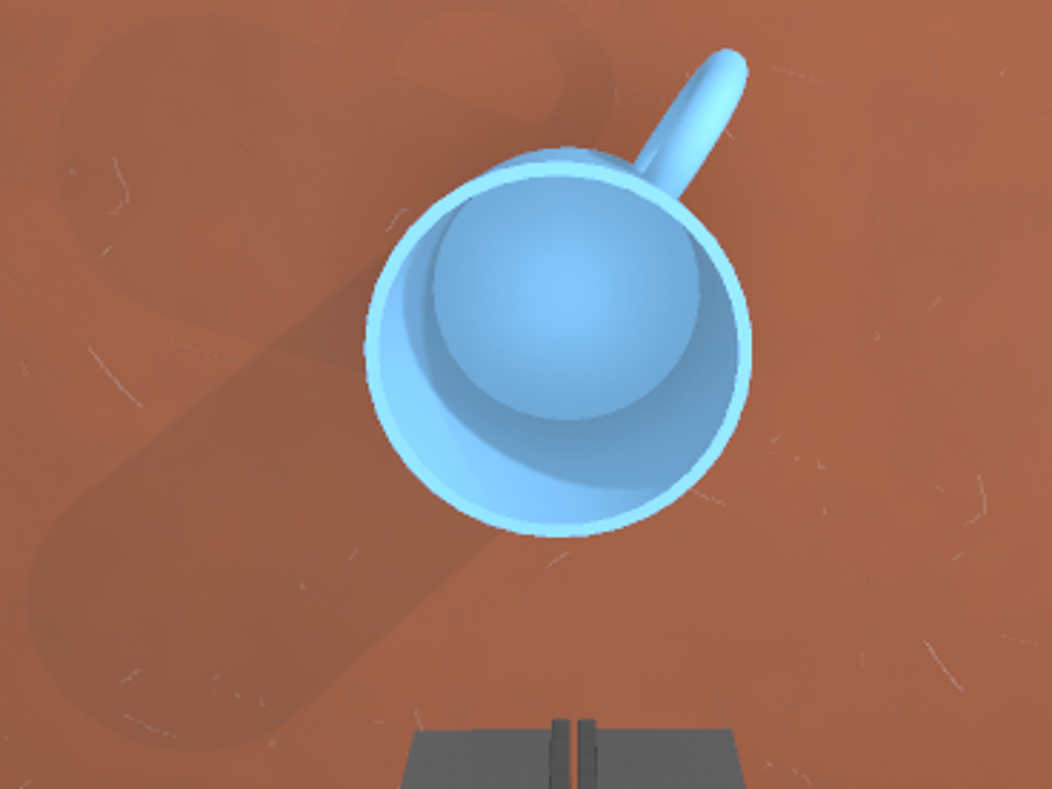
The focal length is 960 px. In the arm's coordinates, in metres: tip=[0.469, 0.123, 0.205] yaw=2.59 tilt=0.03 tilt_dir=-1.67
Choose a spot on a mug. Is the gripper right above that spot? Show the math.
Mug: pixel (567, 333)
Spot straight below the gripper: (583, 336)
Offset right in the picture ≈ -0.005 m
Offset up in the picture ≈ 0.000 m
Picture right, in the arm's axes = (cos(yaw), sin(yaw)) = (cos(2.59), sin(2.59)) = (-0.852, 0.524)
Picture up, in the arm's axes = (-sin(yaw), cos(yaw)) = (-0.524, -0.852)
Move = offset right × picture right + offset up × picture up = -0.005 × (-0.852, 0.524) + 0.000 × (-0.524, -0.852) = (0.004, -0.003) m
Target = tip + move = (0.469, 0.123) + (0.004, -0.003) = (0.473, 0.120) m
Distance to move = √(0.004² + (-0.003)²) = 0.005 m
Lined up (within 0.02 m)? 0.005 < 0.02, so yes
